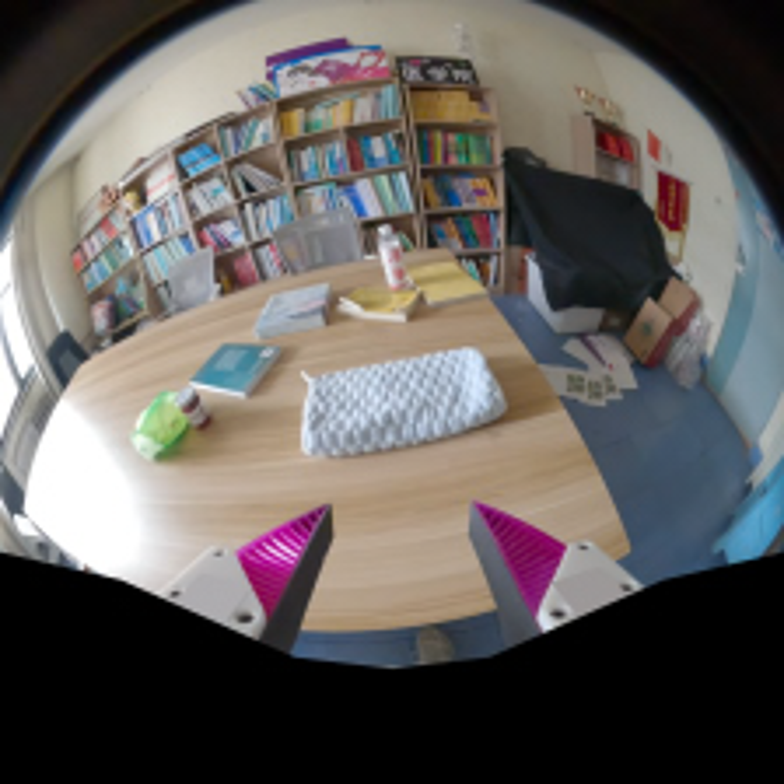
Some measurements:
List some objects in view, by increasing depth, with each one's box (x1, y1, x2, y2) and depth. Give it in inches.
green plastic bag: [130, 392, 189, 458]; 21.9 in
teal book: [189, 343, 280, 399]; 28.2 in
white bottle: [378, 224, 410, 290]; 31.6 in
gray book: [256, 284, 329, 340]; 32.8 in
yellow book: [336, 287, 420, 322]; 33.1 in
yellow book: [406, 262, 486, 304]; 35.3 in
white paper sheet: [539, 364, 623, 406]; 57.9 in
black cloth cover: [504, 147, 676, 312]; 59.1 in
gray plastic chair: [273, 206, 364, 273]; 59.8 in
cardboard box: [528, 259, 606, 332]; 67.7 in
yellow book: [424, 178, 441, 210]; 70.1 in
gray plastic chair: [168, 248, 220, 315]; 71.4 in
wooden bookshelf: [119, 77, 504, 315]; 74.5 in

